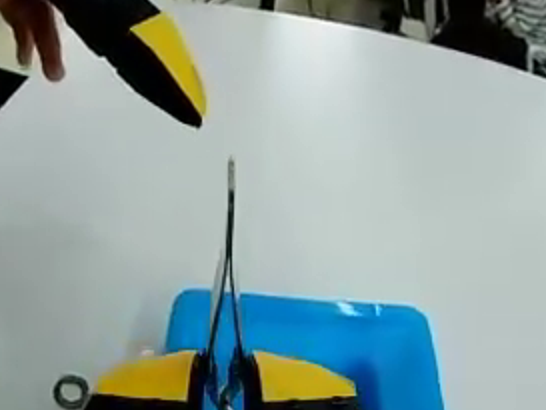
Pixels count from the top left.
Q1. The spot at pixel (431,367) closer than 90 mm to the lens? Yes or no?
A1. No

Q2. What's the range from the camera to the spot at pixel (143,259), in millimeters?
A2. 256 mm

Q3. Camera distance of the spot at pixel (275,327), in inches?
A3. 7.9 in

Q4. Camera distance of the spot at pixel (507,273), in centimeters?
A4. 30.2 cm

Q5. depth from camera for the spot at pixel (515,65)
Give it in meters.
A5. 1.700 m

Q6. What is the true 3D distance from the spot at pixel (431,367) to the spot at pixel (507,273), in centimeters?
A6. 17.2 cm

